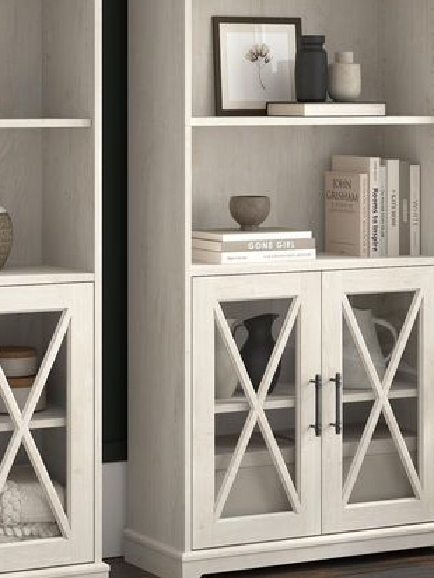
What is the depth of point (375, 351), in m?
4.55
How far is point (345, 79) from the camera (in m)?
4.59
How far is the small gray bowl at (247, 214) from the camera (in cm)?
449.6
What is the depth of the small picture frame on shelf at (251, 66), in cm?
467.2
